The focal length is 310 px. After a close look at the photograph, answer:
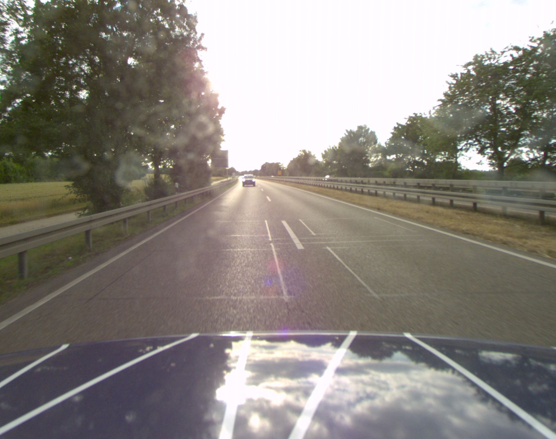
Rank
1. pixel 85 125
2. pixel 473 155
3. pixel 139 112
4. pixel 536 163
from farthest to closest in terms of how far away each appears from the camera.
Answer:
pixel 473 155
pixel 536 163
pixel 139 112
pixel 85 125

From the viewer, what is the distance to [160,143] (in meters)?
20.3

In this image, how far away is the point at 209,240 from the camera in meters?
7.94

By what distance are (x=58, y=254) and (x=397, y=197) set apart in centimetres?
1768

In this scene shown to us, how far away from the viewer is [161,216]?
1224cm

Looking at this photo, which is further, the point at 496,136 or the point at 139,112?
the point at 496,136

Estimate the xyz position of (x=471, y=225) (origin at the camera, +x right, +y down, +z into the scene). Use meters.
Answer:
(5.77, 0.12, 10.02)

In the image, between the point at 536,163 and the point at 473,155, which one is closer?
the point at 536,163

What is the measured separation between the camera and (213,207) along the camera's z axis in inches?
627

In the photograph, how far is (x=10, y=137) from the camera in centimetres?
850

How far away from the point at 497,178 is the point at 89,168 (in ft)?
97.4

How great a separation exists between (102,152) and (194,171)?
55.8 feet

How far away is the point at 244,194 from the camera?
81.9ft

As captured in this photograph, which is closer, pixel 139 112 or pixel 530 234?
pixel 530 234

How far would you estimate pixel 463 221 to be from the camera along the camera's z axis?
10.7 metres

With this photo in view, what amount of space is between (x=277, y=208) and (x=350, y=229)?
6.29 meters

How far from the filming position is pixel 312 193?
2466cm

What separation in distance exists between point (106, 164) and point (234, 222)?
17.6ft

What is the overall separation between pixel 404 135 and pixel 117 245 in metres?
40.7

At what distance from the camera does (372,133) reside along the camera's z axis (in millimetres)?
57508

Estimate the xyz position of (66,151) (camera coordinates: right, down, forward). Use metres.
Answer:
(-6.97, -2.21, 9.24)

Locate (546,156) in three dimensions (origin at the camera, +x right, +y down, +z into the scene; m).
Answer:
(21.22, -5.19, 26.27)

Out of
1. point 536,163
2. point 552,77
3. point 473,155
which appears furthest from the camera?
point 473,155
